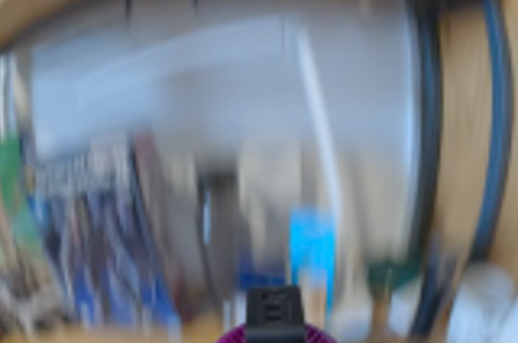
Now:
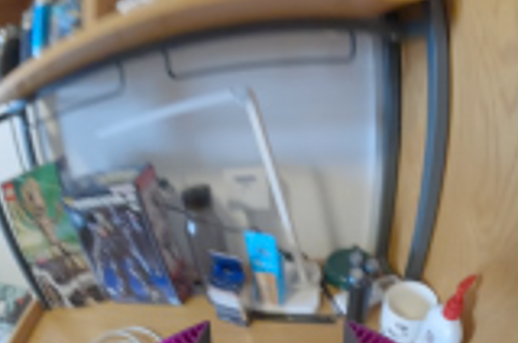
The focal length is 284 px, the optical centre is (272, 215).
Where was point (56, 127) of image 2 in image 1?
[26, 95]
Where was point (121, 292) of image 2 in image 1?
[97, 311]
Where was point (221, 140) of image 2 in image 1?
[239, 112]
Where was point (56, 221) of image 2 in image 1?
[13, 214]
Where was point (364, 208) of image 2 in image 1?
[397, 203]
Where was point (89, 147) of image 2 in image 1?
[64, 119]
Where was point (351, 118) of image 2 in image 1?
[389, 96]
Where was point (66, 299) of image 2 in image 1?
[26, 320]
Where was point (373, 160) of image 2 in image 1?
[410, 146]
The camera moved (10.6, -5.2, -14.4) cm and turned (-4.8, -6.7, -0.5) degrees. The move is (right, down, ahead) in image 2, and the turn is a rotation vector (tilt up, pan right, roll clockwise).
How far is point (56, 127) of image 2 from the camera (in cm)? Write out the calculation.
In image 1: (26, 95)
Lens distortion: too large to triangulate
Depth ≈ 54.2 cm
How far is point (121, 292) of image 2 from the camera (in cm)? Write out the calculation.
In image 1: (97, 311)
Lens distortion: too large to triangulate
Depth ≈ 56.6 cm
